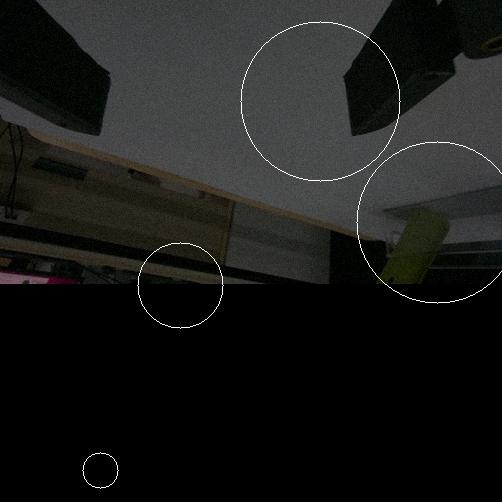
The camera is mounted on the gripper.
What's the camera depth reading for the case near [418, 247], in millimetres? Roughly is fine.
about 360 mm
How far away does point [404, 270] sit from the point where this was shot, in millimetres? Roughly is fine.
about 408 mm
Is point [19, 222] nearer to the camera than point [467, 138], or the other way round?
point [467, 138]
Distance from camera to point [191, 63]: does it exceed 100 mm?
yes
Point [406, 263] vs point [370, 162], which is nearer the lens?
point [370, 162]
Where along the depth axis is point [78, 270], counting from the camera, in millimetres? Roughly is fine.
about 1423 mm
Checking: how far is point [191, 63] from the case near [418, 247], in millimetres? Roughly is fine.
about 387 mm
